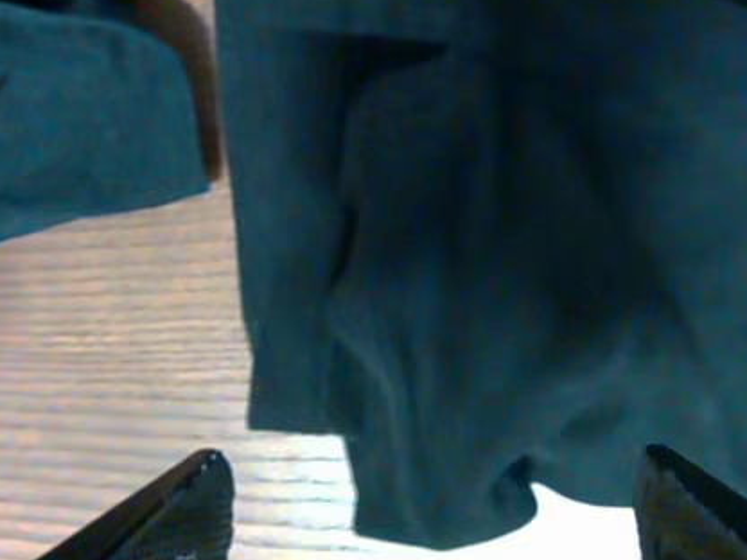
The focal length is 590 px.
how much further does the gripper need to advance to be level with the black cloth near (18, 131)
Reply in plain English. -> Roughly 3.3 inches ahead of the tips.
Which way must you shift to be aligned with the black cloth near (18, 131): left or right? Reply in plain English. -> Going by the photo, left.
